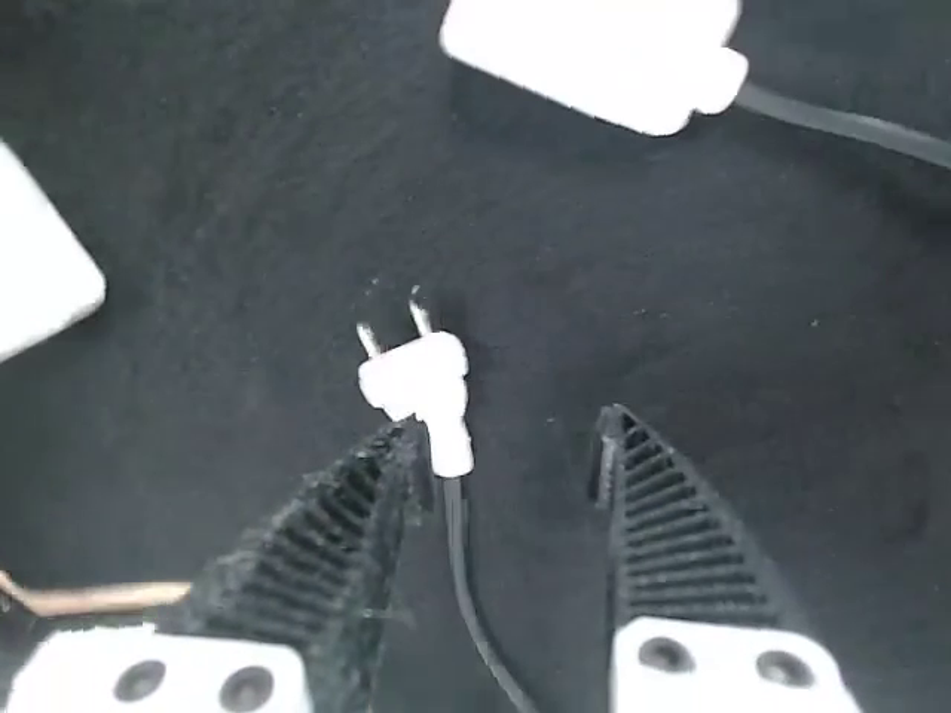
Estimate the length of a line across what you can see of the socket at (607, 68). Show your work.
Real size ≈ 5.3 cm
Edge pixels: (477, 68), (748, 68)
Size in pixels = 748 - 477 = 271 px
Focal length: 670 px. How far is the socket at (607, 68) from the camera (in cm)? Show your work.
Distance = focal length × real size / size in pixels = 670 × 5.3 / 271 = 13.1 cm
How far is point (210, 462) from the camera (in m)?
0.180
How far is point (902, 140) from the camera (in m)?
0.140
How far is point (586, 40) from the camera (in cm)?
12.4
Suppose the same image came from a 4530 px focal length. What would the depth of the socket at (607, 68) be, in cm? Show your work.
Distance = focal length × real size / size in pixels = 4530 × 5.3 / 271 = 88.6 cm
